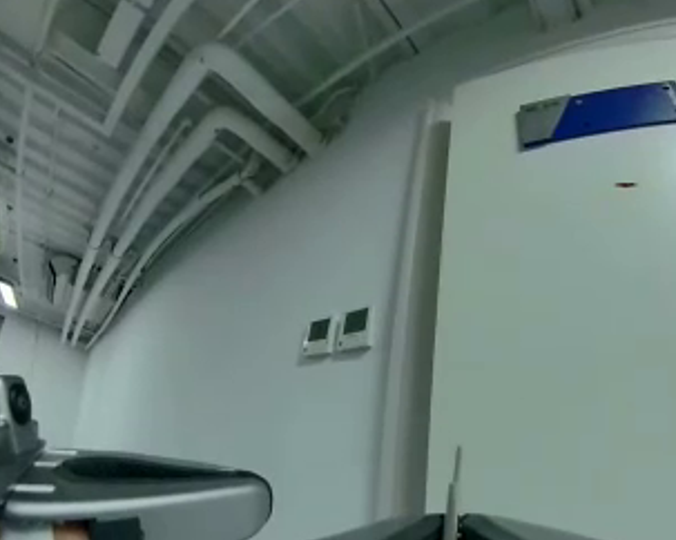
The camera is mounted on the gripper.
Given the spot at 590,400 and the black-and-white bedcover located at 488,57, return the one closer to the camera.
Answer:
I don't see the black-and-white bedcover anywhere in the frame.
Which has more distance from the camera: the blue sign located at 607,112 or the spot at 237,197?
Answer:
It would be the spot at 237,197.
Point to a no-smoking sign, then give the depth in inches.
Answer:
There isn't a no-smoking sign in this view.
